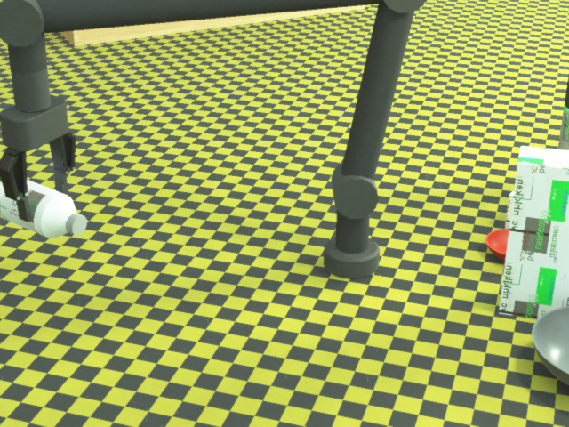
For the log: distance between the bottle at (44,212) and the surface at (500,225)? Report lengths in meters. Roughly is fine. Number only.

0.7

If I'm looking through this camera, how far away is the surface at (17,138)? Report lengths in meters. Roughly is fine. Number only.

1.3

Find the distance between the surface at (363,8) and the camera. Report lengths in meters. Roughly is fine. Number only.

2.8

